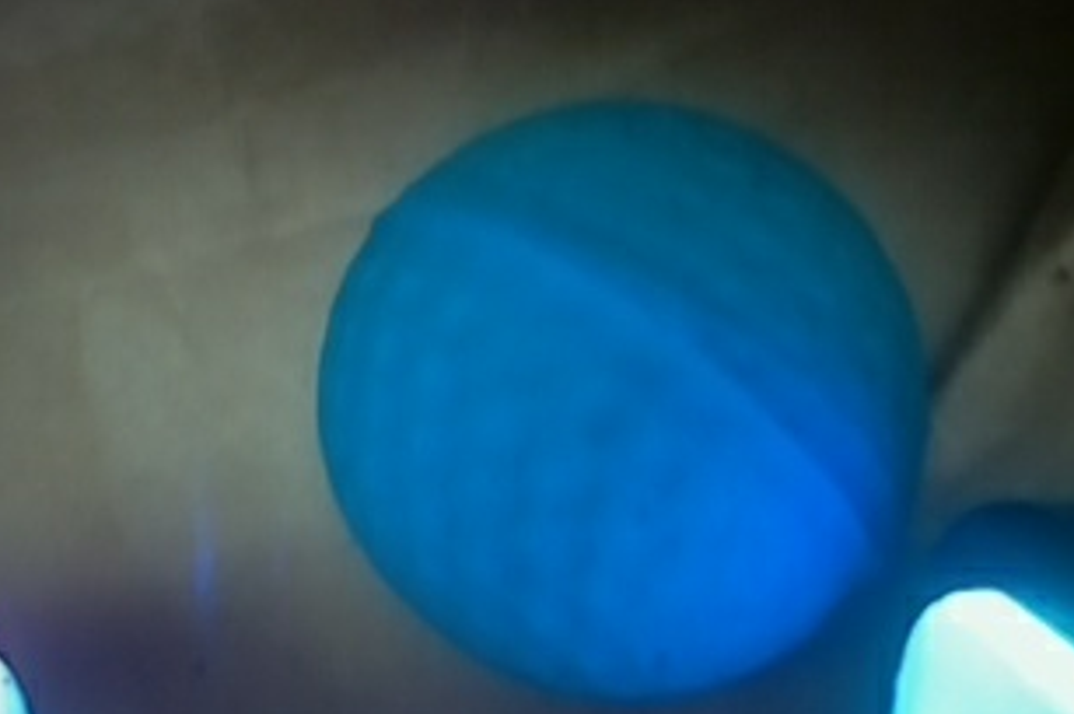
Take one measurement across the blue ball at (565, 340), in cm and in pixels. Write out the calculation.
Actual span ≈ 3.6 cm
Endpoints: (411, 186), (834, 609)
Span in the image = √((834 − 411)² + (609 − 186)²) = 598 px
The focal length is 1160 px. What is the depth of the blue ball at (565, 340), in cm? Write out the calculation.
Depth = focal length × actual span / span in the image = 1160 × 3.6 / 598 = 7.0 cm
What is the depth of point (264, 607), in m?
0.10
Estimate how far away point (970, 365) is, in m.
0.09
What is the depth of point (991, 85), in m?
0.10
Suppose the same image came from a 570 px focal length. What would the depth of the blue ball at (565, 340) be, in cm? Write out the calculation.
Depth = focal length × actual span / span in the image = 570 × 3.6 / 598 = 3.4 cm
